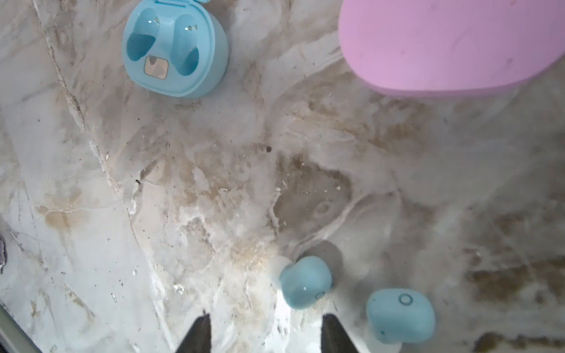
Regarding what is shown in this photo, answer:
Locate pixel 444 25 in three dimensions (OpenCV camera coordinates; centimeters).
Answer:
(4.3, -3.8, 8.1)

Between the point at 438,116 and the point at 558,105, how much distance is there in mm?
31

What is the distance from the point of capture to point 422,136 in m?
0.109

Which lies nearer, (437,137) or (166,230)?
(437,137)

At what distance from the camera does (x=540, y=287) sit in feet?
0.324

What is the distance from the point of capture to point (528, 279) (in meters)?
0.100

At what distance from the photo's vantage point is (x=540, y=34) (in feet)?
0.244

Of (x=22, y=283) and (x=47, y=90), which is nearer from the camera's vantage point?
(x=47, y=90)

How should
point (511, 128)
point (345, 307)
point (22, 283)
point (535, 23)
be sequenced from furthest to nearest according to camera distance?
point (22, 283), point (345, 307), point (511, 128), point (535, 23)

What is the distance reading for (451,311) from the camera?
109 mm

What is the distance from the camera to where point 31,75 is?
21.4cm

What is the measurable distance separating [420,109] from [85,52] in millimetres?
200

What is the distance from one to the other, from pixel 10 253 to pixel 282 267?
247 millimetres

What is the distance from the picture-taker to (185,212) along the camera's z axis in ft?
0.514

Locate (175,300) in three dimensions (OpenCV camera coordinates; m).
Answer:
(-0.058, 0.062, 0.163)

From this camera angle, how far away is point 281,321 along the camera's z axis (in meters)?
0.137

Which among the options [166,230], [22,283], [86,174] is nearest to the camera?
[166,230]

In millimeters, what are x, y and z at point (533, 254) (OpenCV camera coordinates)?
(77, 22, 99)

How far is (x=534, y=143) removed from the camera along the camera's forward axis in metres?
0.097

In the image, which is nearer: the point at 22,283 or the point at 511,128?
the point at 511,128

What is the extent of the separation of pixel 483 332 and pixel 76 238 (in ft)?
0.739

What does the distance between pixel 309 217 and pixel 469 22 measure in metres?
0.082
